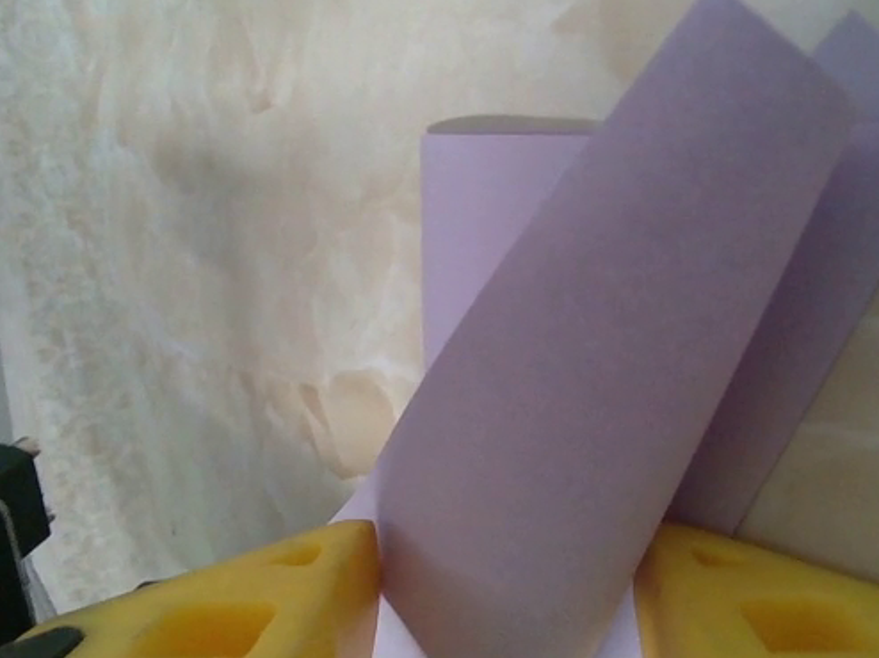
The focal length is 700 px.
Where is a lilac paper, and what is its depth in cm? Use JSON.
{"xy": [566, 401], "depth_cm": 7.7}
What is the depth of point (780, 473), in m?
0.081
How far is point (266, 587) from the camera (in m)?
0.072
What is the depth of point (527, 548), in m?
0.082
